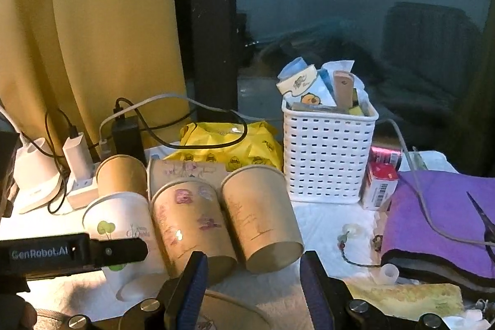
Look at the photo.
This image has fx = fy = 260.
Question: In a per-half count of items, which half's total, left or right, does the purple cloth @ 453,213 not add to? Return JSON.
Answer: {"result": "left"}

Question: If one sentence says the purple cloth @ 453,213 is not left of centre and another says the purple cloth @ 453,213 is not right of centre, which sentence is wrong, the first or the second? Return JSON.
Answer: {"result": "the second"}

